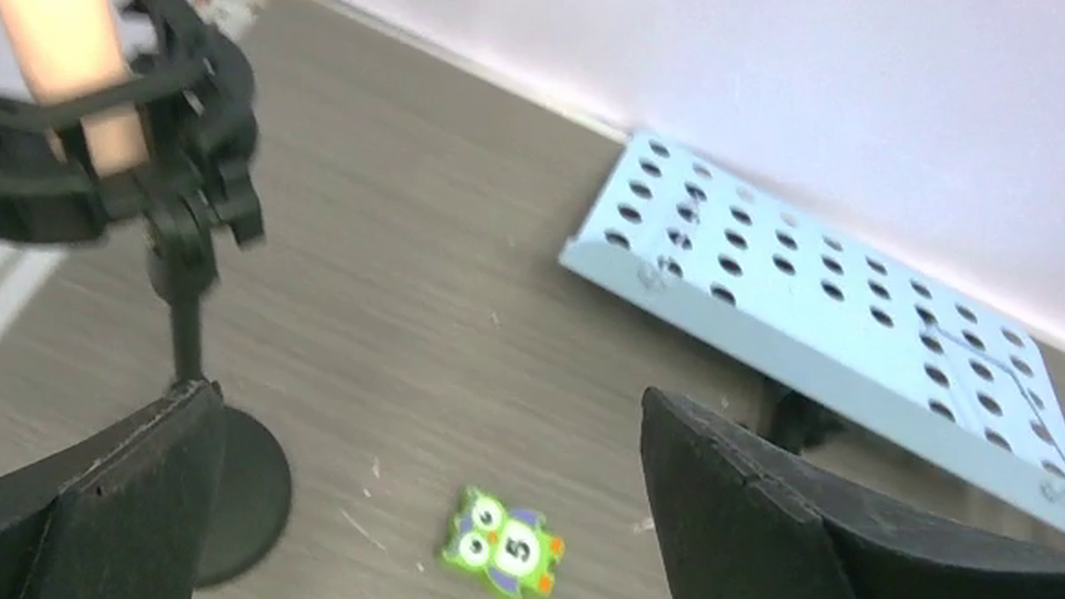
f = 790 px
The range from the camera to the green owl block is 47.5 cm.
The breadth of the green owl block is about 6.7 cm.
